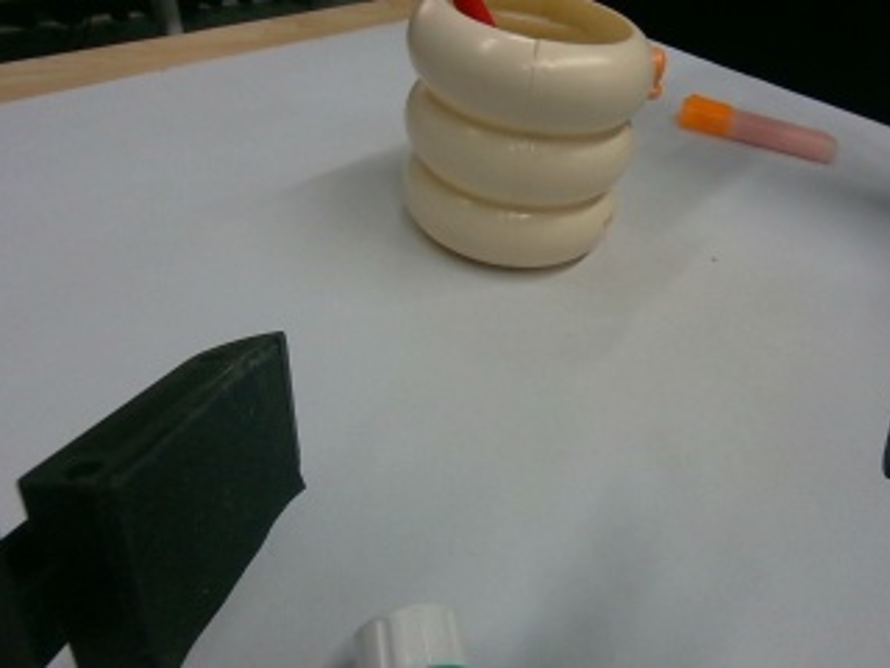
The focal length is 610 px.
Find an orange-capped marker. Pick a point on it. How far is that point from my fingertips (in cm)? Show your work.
Where the fingertips would meet: pixel (585, 374), depth ≈ 11.4 cm
Orange-capped marker: pixel (755, 129), depth ≈ 43.6 cm
Forward = object depth − fingertip depth = 43.6 − 11.4 = 32.2 cm
Right of the fingertips ≈ 15.1 cm
Down from the fingertips ≈ -15.6 cm
Distance = √(forward² + right² + down²) = √(32.2² + 15.1² + (-15.6)²) = 38.8 cm
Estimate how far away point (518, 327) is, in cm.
25.0
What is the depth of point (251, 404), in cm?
7.8
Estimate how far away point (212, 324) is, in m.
0.221
